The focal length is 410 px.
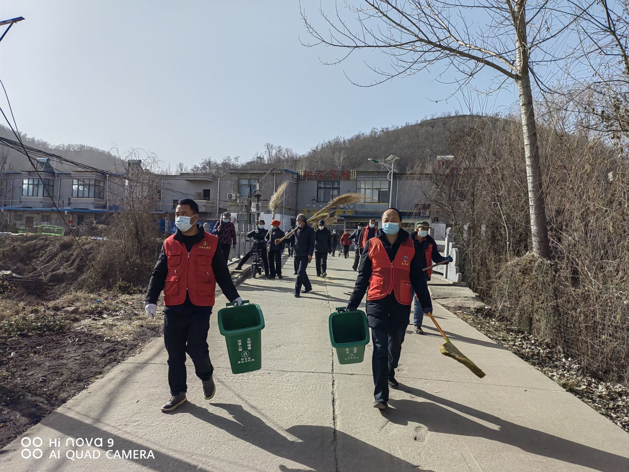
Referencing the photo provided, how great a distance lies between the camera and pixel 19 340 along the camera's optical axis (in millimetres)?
5285

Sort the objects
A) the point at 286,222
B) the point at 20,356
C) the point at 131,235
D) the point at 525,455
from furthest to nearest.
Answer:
the point at 286,222, the point at 131,235, the point at 20,356, the point at 525,455

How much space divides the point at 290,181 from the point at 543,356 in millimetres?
40886

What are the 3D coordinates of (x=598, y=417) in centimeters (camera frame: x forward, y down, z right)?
(389, 172, 268)

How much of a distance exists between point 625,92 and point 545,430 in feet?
14.8

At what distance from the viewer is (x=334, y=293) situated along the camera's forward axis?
983 centimetres

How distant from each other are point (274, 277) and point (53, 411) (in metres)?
8.73

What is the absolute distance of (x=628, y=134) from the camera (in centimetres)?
518

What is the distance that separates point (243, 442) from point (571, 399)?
346cm

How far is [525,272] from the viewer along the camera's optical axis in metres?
6.91

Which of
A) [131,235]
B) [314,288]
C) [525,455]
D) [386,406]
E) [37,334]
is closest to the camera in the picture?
[525,455]

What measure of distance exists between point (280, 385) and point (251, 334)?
2.93ft

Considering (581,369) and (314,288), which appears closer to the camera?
(581,369)

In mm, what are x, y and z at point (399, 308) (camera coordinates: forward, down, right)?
(3850, 683, 793)

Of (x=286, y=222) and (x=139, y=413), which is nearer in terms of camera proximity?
(x=139, y=413)

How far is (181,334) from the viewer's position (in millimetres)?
3568

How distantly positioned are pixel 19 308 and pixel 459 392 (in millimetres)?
8737

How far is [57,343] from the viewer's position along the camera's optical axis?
529 centimetres

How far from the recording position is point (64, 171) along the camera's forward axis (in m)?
55.4

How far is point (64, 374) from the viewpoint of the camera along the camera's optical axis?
13.8ft

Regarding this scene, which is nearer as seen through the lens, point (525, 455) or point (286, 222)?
point (525, 455)

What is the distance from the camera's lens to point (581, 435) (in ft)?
11.4

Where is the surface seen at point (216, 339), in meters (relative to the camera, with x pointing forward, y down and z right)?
(5.70, 1.43, -1.37)
